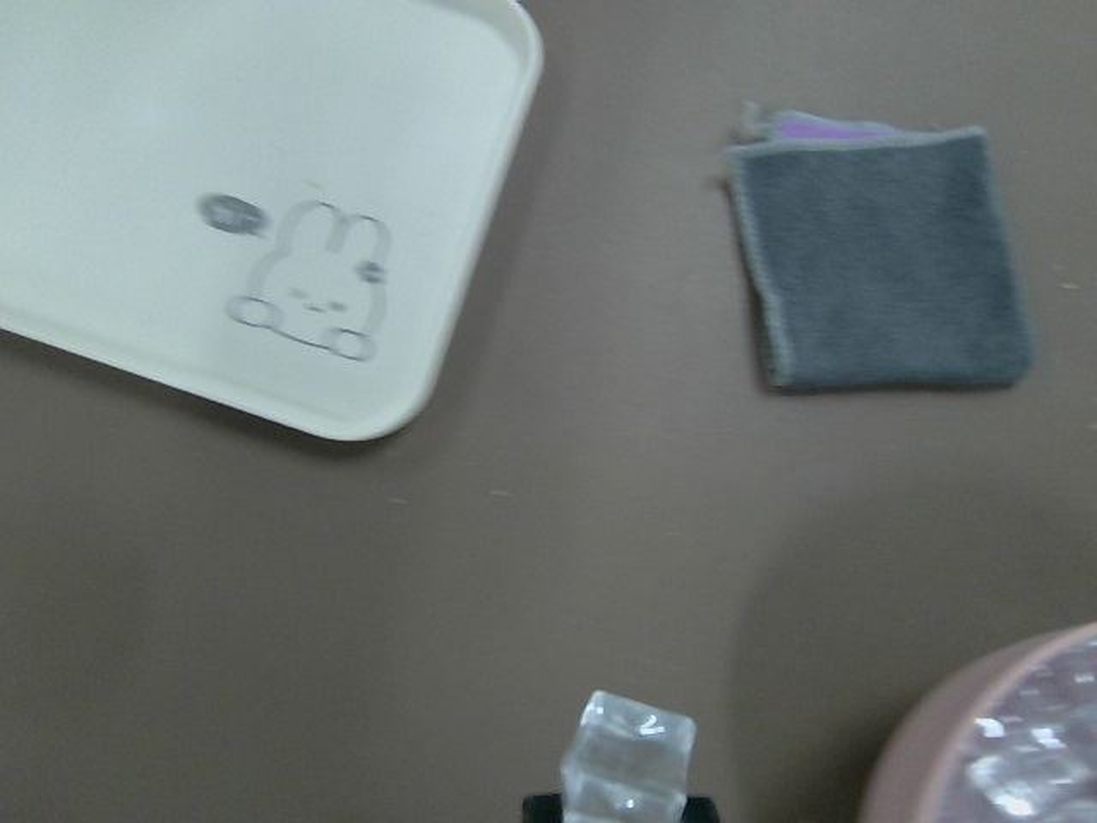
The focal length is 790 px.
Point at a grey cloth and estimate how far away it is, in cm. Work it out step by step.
Pixel: (881, 270)
Opposite edges: (750, 272), (1008, 255)
Span in the image = sqrt((1008 - 750)^2 + (272 - 255)^2) = 259 px
True span ≈ 12.3 cm
Distance = focal length * true span / span in the image = 790 * 12.3 / 259 = 37.5 cm
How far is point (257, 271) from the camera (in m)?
0.337
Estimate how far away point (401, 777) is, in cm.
30.4
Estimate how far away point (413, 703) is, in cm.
31.0
